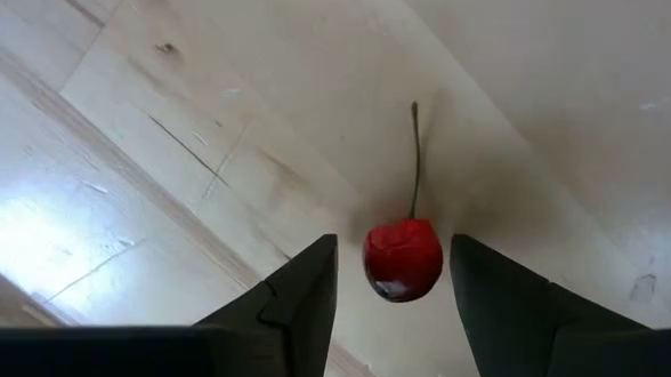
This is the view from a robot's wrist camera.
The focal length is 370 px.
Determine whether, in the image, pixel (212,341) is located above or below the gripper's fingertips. below
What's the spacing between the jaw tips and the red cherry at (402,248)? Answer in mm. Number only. 12
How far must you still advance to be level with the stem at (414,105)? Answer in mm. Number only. 8
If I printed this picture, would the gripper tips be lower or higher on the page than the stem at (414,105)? lower
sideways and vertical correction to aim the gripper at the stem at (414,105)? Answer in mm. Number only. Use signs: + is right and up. 3, 42
